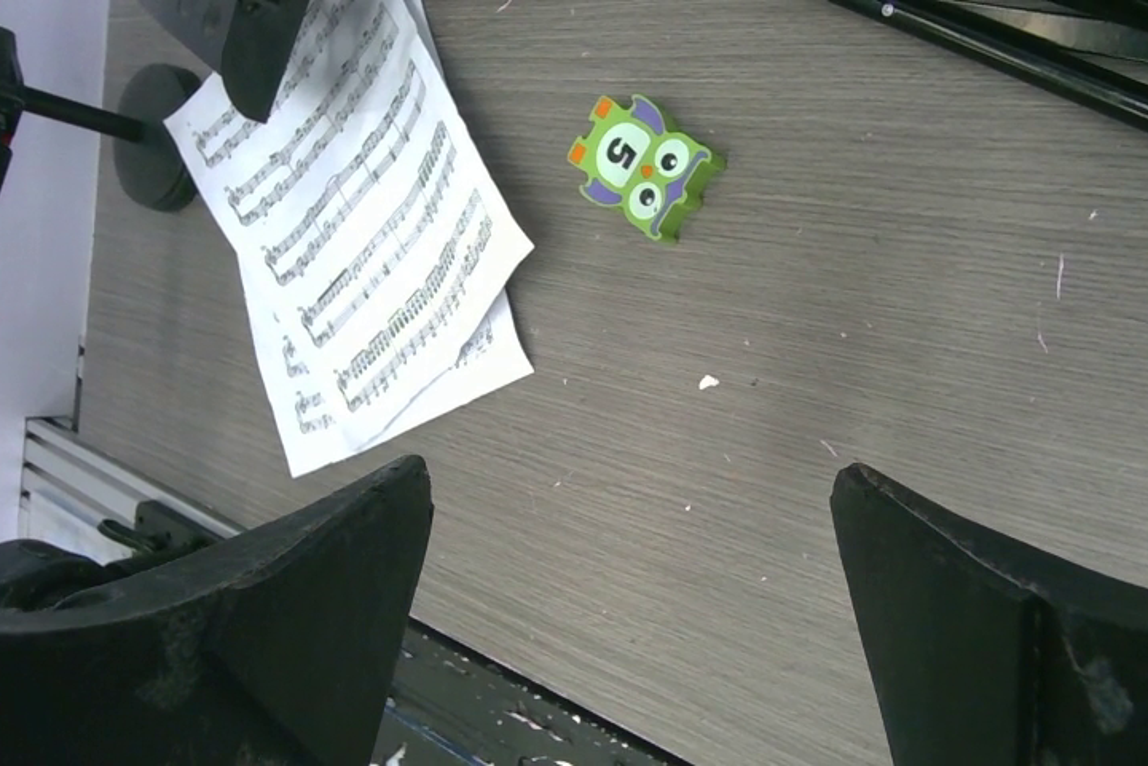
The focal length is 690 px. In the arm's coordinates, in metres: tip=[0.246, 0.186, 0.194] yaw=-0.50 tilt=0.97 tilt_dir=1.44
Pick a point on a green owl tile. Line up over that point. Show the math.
Green owl tile: at (649, 168)
Going straight down, the gripper lands at: (824, 434)
Offset right in the picture ≈ -0.076 m
Offset up in the picture ≈ 0.125 m
Picture right, in the arm's axes = (cos(yaw), sin(yaw)) = (cos(-0.50), sin(-0.50)) = (0.878, -0.479)
Picture up, in the arm's axes = (-sin(yaw), cos(yaw)) = (0.479, 0.878)
Move = offset right × picture right + offset up × picture up = -0.076 × (0.878, -0.479) + 0.125 × (0.479, 0.878) = (-0.007, 0.146) m
Target = tip + move = (0.246, 0.186) + (-0.007, 0.146) = (0.239, 0.332) m
Length of the move = √((-0.007)² + 0.146²) = 0.146 m
Lined up already (within 0.02 m)? 0.146 ≥ 0.02, so no
